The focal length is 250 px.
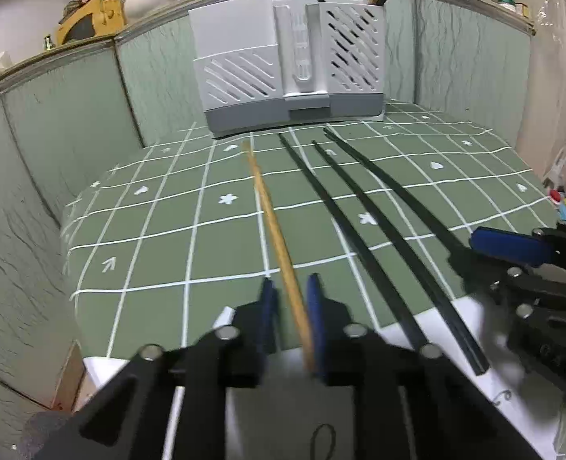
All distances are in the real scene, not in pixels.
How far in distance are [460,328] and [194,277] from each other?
15.0 centimetres

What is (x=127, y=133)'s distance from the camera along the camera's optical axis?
2.270ft

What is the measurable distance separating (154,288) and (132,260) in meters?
0.038

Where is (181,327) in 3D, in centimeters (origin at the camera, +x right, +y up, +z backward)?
(-5.5, -5.2, -11.8)

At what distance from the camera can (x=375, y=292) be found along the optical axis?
4.76 inches

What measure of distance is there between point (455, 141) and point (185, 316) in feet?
1.106

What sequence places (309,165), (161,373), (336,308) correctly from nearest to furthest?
(161,373) < (336,308) < (309,165)

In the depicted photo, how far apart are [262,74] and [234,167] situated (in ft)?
0.424

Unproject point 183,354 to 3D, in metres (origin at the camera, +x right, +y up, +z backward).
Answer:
(-0.032, -0.040, -0.069)

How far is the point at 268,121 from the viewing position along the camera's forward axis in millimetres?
289

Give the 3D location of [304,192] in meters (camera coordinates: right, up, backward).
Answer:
(0.016, 0.029, -0.187)

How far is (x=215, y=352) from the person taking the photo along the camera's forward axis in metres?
0.068

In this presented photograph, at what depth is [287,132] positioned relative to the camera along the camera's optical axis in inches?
11.05

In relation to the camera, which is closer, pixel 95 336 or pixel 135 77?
pixel 95 336

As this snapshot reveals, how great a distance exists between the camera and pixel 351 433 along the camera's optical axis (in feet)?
0.233

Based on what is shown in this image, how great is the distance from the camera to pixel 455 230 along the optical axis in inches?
5.62

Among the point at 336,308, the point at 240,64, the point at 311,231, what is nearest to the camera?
the point at 336,308

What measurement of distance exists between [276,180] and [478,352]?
188 millimetres

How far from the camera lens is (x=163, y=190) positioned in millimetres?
221

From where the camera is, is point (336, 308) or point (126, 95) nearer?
point (336, 308)

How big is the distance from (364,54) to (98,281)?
0.356 metres

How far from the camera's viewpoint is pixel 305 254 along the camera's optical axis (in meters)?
0.146

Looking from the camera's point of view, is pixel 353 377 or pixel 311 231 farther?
pixel 311 231
